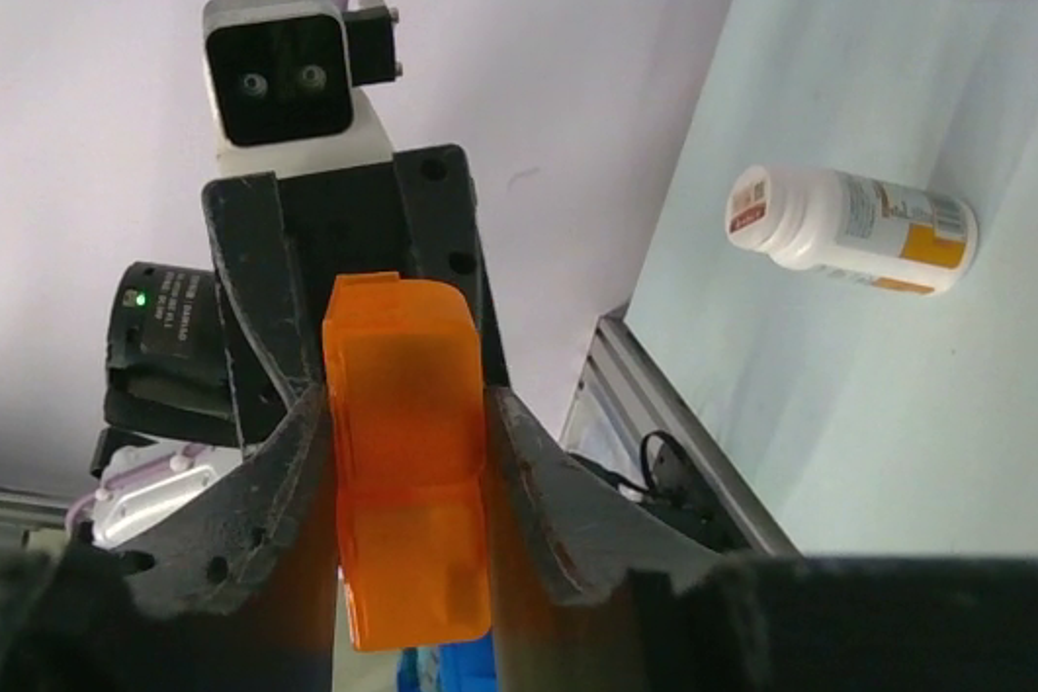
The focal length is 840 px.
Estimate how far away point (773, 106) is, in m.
0.59
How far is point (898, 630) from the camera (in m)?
0.03
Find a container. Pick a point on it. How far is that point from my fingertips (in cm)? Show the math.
Where the fingertips would meet: at (416, 403), depth ~ 14.9 cm
Container: at (405, 423), depth ~ 12.5 cm
Forward = object depth - fingertip depth = 12.5 - 14.9 = -2.4 cm
Right of the fingertips ~ -0.2 cm
Down from the fingertips ~ 0.0 cm
Distance = sqrt(forward**2 + right**2 + down**2) = sqrt((-2.4)**2 + (-0.2)**2 + 0.0**2) = 2.4 cm
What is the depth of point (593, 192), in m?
0.78
